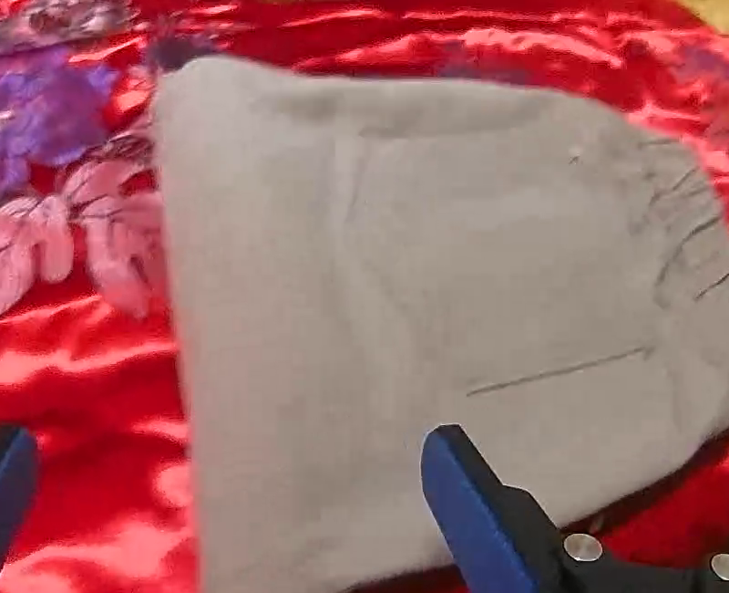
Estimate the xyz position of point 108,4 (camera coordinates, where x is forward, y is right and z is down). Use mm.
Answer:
(376, -195, -239)

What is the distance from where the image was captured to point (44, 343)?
198 millimetres

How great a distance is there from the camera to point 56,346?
0.20 m

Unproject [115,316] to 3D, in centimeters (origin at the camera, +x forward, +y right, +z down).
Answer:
(21.1, -10.0, 0.8)

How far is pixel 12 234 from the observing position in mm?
229

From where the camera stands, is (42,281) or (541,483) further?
(42,281)

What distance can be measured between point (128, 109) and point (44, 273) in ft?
0.42

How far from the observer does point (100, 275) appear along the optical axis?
0.22m

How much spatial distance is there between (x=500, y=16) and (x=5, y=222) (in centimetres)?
41.9

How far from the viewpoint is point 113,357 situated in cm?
20.0

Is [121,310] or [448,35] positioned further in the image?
[448,35]

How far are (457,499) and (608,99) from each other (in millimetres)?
365

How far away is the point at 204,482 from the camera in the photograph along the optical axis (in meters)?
0.16

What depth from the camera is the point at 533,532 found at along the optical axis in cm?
8.7

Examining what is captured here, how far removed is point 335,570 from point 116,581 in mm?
68

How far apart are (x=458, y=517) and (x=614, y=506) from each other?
0.13 metres

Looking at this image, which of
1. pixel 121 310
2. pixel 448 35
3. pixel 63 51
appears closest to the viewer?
pixel 121 310

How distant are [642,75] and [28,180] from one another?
465 millimetres

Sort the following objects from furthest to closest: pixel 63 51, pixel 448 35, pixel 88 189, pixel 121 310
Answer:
pixel 448 35
pixel 63 51
pixel 88 189
pixel 121 310

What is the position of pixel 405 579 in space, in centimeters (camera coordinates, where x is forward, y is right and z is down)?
(16.1, 1.7, 8.7)

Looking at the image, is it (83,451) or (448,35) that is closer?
(83,451)

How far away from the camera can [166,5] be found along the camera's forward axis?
384 millimetres

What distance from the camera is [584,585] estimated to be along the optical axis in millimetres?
74
